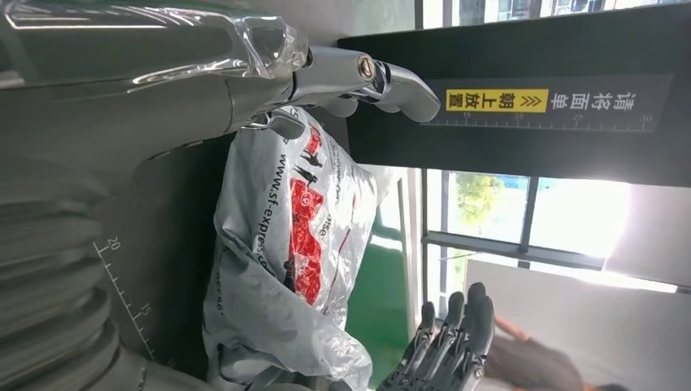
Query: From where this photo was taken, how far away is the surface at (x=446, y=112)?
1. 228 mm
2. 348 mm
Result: 2
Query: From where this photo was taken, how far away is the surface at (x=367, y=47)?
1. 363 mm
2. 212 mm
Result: 1
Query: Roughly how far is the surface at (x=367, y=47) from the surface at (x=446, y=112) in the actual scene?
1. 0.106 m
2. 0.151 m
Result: 1
